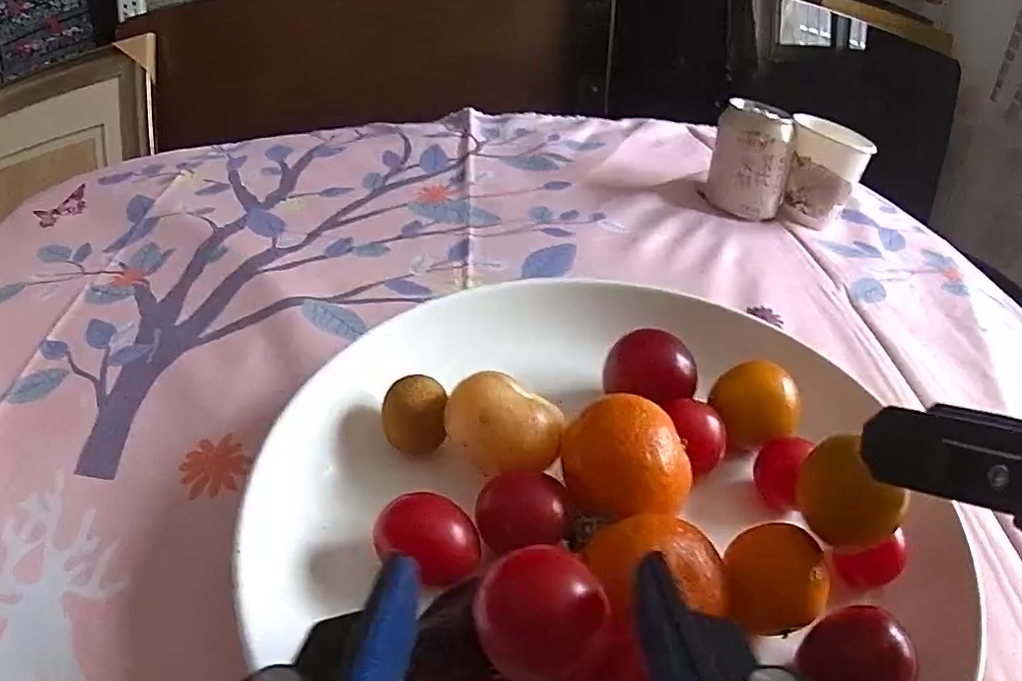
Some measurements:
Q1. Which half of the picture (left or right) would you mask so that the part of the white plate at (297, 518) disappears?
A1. left

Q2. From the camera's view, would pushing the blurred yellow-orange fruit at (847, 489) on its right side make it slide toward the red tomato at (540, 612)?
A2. yes

